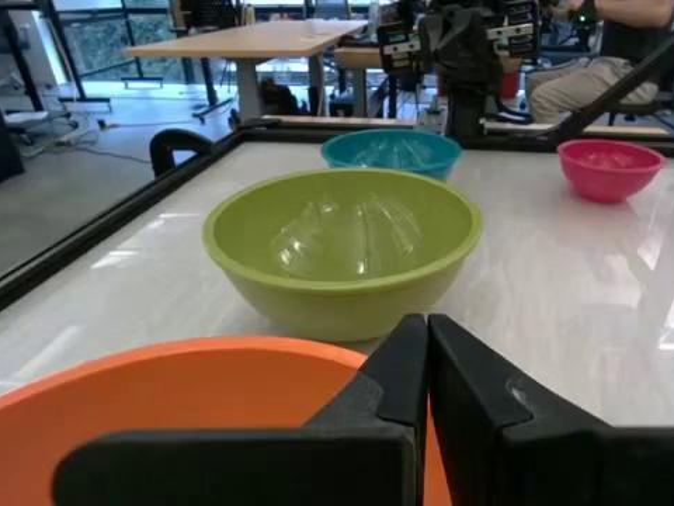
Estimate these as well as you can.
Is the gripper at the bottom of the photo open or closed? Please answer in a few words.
It appears closed.
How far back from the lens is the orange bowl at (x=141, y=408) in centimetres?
21.3 cm
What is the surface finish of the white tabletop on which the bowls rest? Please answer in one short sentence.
The tabletop has a smooth, glossy finish that reflects light.
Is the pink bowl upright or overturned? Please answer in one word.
Upright
